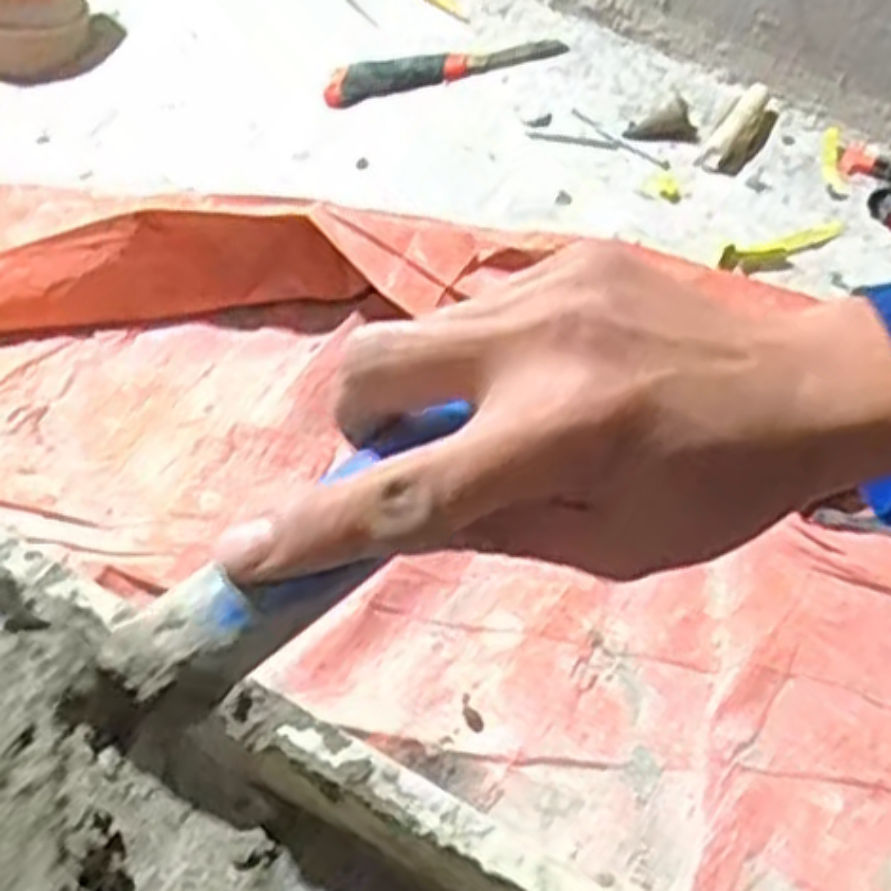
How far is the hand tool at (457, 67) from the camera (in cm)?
111.2
